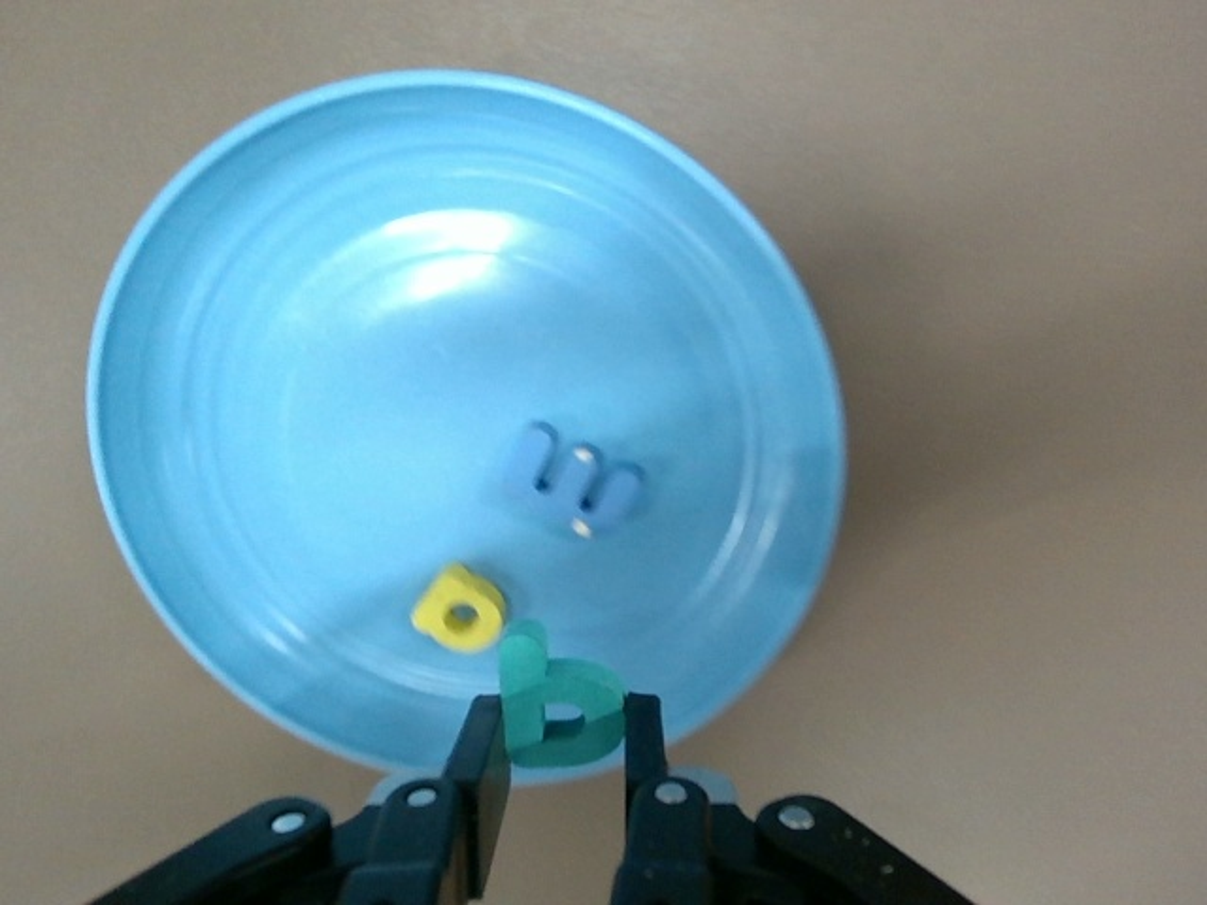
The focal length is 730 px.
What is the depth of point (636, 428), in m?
0.208
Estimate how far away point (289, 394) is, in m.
0.206
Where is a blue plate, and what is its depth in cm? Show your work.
Pixel: (408, 268)
Edge pixels: (93, 457), (831, 372)
Size in the image = sqrt((831 - 93)^2 + (457 - 372)^2) = 743 px
Real size: about 19.1 cm
Distance = focal length * real size / size in the image = 730 * 19.1 / 743 = 18.8 cm
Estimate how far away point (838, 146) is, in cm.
19.0
